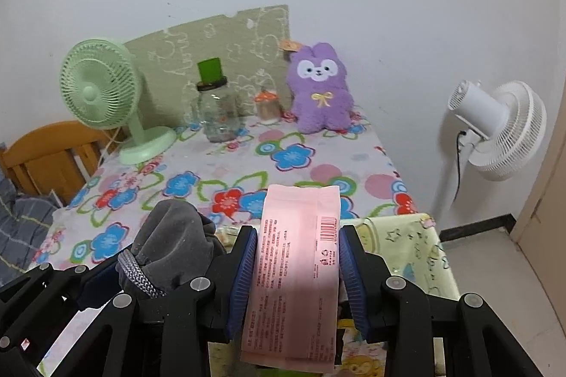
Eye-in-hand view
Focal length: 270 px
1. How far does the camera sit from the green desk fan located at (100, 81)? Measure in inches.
Its depth is about 15.8 in.
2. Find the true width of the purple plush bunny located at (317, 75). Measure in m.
Around 0.121 m across.
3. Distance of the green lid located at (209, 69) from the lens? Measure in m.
Estimated at 0.509 m.
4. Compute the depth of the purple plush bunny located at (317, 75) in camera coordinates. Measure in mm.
It's 551 mm away.
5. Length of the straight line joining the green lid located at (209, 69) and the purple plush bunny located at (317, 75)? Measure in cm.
Around 23.1 cm, point to point.
